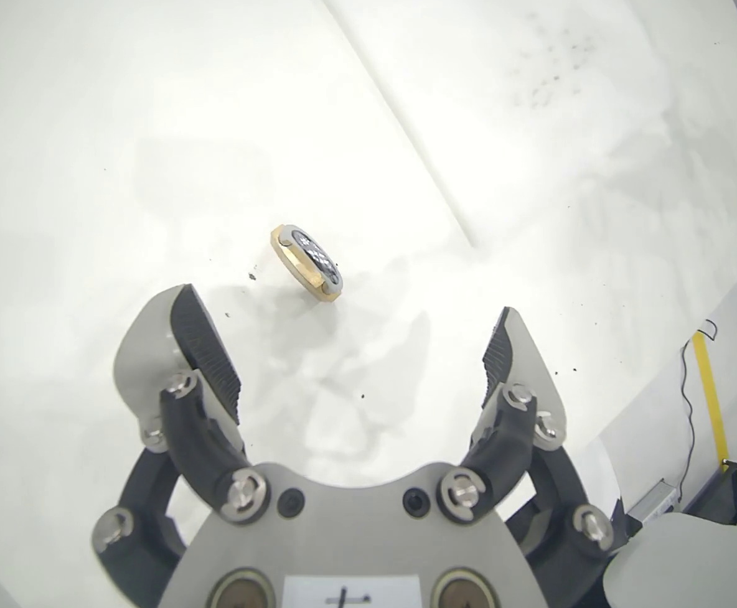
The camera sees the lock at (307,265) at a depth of 15 centimetres.
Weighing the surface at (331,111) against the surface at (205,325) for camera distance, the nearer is the surface at (205,325).
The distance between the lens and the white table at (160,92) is 15 centimetres.
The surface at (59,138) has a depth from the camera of 14 centimetres.
